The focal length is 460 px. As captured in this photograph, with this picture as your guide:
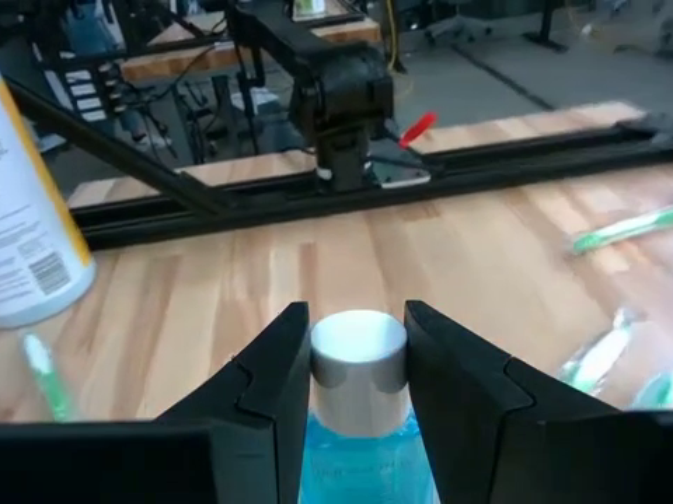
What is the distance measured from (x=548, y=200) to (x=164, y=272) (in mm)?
375

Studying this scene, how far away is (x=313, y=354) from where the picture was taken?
10.2 centimetres

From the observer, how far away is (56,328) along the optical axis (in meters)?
0.37

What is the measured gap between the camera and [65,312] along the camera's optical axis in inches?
15.26

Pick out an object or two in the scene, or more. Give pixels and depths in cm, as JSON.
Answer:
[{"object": "small blue tube", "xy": [356, 399], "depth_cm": 10.0}]

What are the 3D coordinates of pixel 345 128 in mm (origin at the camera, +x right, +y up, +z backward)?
(8, 118, -434)

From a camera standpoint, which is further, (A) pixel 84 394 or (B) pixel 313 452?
(A) pixel 84 394

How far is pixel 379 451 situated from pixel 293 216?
375 mm

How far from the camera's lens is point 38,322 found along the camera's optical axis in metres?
0.38

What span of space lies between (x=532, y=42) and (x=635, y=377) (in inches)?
172.78

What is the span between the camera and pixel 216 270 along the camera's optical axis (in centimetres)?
41.6

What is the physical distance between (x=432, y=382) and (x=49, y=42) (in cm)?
170.0

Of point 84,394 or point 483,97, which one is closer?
point 84,394

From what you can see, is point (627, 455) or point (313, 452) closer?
point (627, 455)

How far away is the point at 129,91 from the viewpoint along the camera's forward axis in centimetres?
141.2

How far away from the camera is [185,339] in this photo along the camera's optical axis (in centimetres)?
34.7

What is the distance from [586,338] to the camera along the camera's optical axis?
12.08 inches

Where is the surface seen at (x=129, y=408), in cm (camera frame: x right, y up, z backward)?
(-13.8, -10.4, -29.9)
